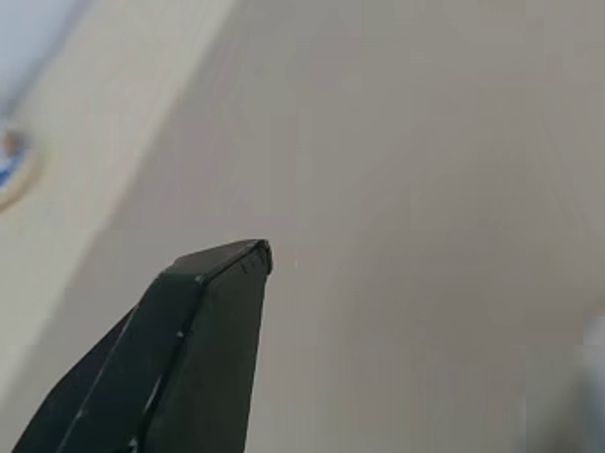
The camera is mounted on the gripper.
Operator: How far off is point (225,22) from whoever took this picture?
(A) 103cm
(B) 50cm
(C) 24cm
Robot: B
Operator: I want to know how far point (148,421) is from the camera.
(A) 12cm
(B) 3cm
(C) 2cm
(D) 6cm
Robot: D
Operator: I need to know if point (121,367) is closer than 3cm to the camera.
(A) Yes
(B) No
Robot: B
Operator: So how far away from us is point (65,310) in this picture?
(A) 86cm
(B) 41cm
Robot: B
Operator: Roughly how far is point (65,310) from point (148,421) in the actual scene?
(A) 19cm
(B) 13cm
(C) 26cm
(D) 37cm
Robot: D
Operator: What's the length of the vector from point (171,337) to point (225,22)?
(A) 15cm
(B) 46cm
(C) 81cm
(D) 26cm
Robot: B
Operator: I want to know how far point (171,337) is from the camera.
(A) 15cm
(B) 31cm
(C) 7cm
Robot: C
